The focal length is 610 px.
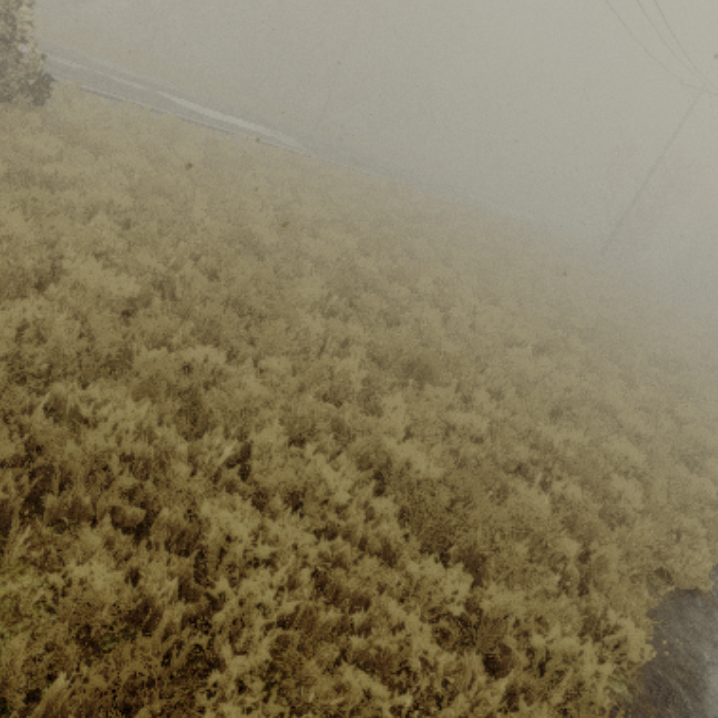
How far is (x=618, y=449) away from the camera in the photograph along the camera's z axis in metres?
9.48

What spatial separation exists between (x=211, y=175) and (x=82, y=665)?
11.1m

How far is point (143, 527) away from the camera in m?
4.94

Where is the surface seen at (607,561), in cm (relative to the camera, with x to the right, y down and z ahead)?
(272, 218, 705)

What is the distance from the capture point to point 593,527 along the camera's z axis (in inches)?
316

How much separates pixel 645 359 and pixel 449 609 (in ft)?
46.5

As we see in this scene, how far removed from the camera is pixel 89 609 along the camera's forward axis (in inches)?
156

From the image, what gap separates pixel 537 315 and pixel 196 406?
11.9 m

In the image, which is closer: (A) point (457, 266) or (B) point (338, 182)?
(A) point (457, 266)

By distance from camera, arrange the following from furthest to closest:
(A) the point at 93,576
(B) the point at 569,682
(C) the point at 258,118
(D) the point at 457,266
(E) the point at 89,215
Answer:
(C) the point at 258,118
(D) the point at 457,266
(E) the point at 89,215
(B) the point at 569,682
(A) the point at 93,576

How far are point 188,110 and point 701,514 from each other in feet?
65.9

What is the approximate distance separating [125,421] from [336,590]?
86.7 inches

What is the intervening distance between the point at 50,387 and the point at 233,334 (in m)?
2.30

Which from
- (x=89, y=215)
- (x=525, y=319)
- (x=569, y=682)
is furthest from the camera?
(x=525, y=319)

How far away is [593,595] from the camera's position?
254 inches

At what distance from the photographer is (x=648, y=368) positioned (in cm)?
1600

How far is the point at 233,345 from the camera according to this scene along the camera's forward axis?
775 centimetres

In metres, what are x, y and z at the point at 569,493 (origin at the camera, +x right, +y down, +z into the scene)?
(2.53, 1.57, 7.65)

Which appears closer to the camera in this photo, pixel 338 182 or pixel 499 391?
pixel 499 391

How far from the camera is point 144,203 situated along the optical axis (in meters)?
10.5

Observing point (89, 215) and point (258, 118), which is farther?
point (258, 118)

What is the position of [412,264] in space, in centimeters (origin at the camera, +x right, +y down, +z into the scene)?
(135, -250, 1545)
